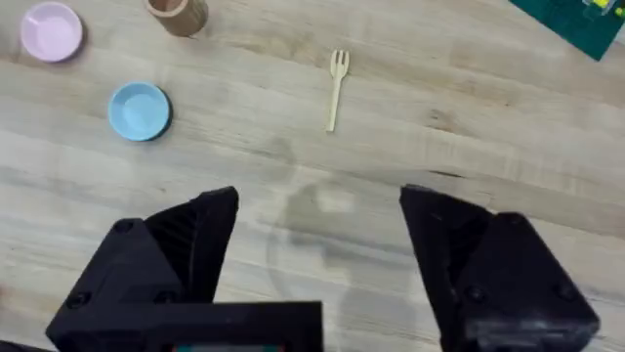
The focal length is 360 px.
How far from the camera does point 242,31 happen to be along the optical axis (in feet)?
1.610

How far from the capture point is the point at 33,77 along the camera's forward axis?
478 millimetres

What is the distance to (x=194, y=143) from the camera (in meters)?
0.485

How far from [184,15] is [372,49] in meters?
0.249

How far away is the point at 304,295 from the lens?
48.5 centimetres

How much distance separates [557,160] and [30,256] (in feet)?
2.389

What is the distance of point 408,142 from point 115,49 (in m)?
0.419

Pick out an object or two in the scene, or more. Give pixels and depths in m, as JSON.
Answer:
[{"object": "fork", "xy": [336, 87], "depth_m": 0.488}]

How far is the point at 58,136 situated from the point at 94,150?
0.051m

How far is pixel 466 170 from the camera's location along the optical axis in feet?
1.627

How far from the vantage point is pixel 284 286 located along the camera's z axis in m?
0.485

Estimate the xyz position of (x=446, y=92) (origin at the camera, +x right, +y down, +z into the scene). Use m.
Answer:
(0.181, -0.109, 0.498)

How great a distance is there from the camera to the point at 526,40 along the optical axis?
0.504m

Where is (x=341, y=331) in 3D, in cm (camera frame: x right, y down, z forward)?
(3.3, 22.0, 48.6)

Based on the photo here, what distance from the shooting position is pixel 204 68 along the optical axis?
0.488 meters
